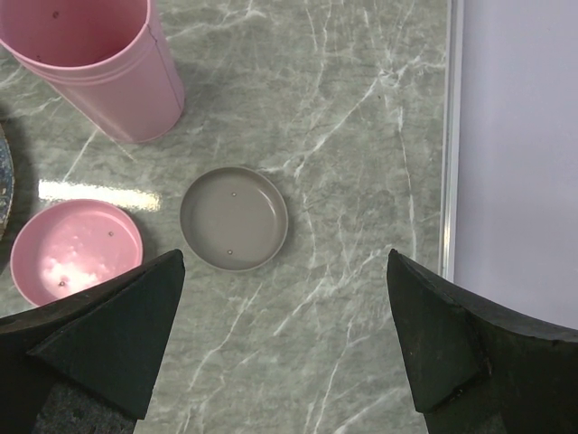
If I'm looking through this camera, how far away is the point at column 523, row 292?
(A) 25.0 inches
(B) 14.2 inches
B
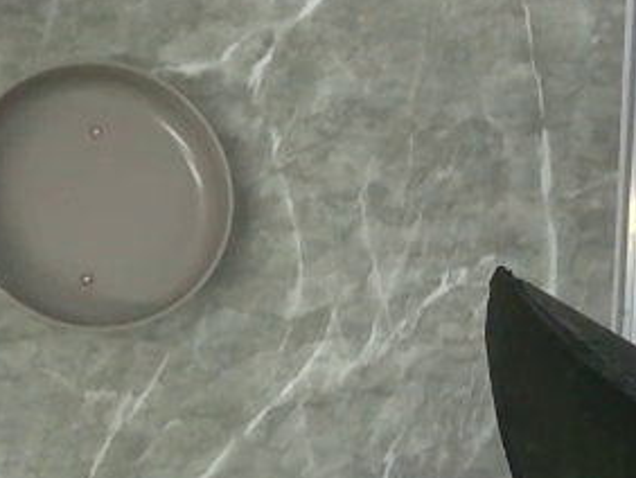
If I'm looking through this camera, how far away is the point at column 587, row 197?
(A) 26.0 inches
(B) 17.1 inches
B
